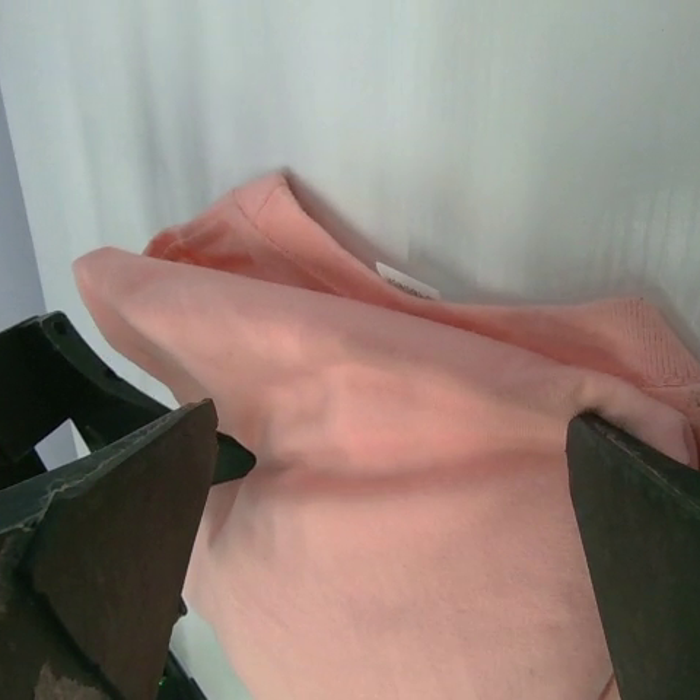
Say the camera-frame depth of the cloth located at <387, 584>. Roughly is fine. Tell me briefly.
About 195 mm from the camera.
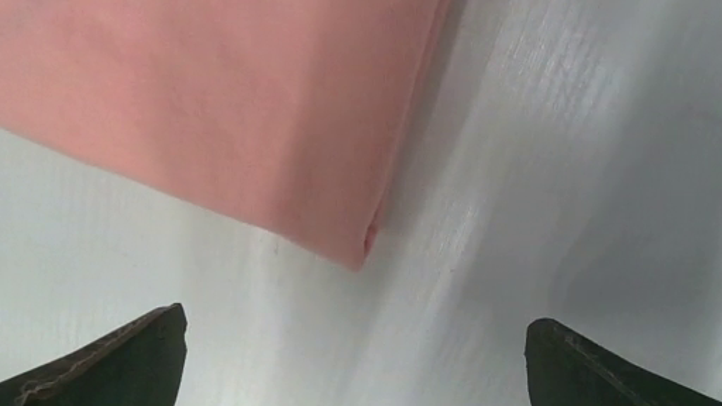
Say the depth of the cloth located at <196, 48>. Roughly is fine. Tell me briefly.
About 155 mm from the camera.
